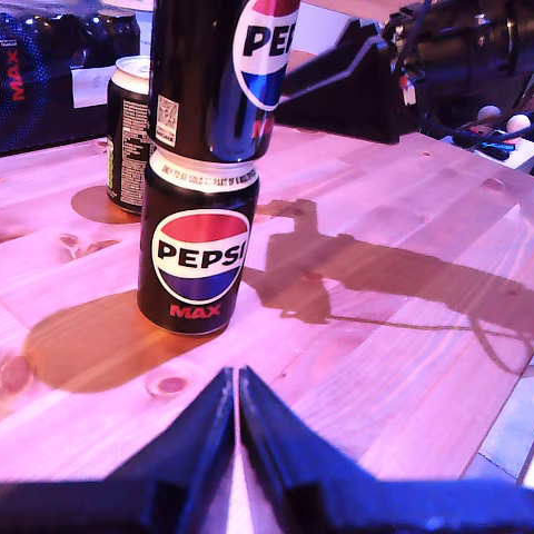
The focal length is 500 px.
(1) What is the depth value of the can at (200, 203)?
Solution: That's 25.1cm.
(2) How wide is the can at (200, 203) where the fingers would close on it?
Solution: The can at (200, 203): about 5.8cm.
